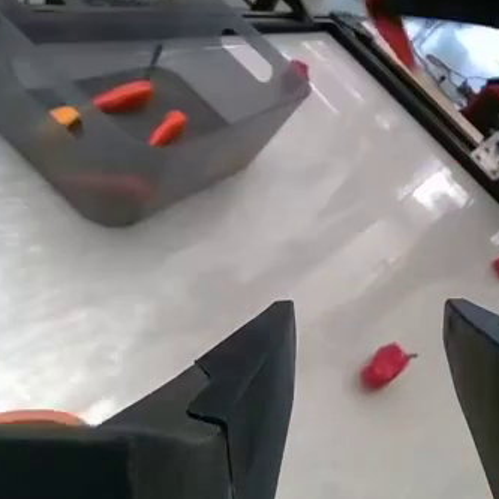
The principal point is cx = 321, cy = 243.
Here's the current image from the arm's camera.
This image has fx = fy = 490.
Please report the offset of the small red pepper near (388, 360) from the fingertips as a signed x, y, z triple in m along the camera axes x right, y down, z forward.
0.036, 0.062, 0.227
